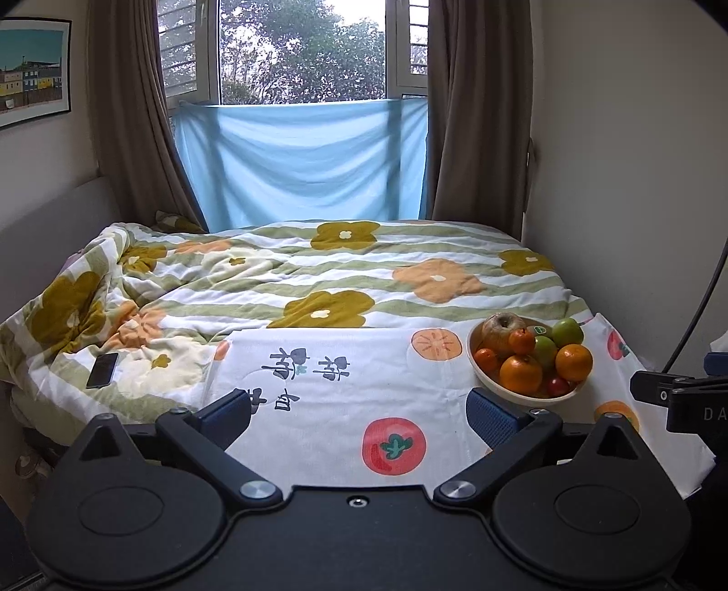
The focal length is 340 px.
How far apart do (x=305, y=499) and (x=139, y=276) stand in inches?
49.69

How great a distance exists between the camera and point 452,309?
948mm

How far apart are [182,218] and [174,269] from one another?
64.8cm

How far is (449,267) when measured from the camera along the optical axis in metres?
1.147

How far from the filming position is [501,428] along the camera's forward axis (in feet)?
0.341

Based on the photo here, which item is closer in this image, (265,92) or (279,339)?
(279,339)

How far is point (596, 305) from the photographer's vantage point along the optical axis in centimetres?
106.5

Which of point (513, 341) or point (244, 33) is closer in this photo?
point (513, 341)

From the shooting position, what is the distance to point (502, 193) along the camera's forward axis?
5.080 ft

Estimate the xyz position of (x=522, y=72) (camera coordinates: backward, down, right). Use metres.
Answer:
(-1.165, -1.157, 0.780)

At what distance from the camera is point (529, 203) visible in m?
1.472

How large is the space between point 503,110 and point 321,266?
3.779 ft

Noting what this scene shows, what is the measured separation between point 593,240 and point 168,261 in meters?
1.634

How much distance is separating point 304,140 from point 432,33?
2.746 feet

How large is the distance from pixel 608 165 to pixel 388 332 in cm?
106.2

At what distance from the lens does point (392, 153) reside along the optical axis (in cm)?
160.4

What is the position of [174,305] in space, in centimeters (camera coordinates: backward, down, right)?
(-99.6, -3.1, -60.3)

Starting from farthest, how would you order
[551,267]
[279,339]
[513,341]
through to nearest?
[551,267]
[279,339]
[513,341]

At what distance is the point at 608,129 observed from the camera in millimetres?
823

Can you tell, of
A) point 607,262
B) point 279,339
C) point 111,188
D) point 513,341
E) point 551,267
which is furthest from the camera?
point 111,188

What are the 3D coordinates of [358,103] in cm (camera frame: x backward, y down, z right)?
(-144.3, -104.6, 0.0)

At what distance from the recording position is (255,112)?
1.423 meters

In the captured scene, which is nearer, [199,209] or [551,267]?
[551,267]
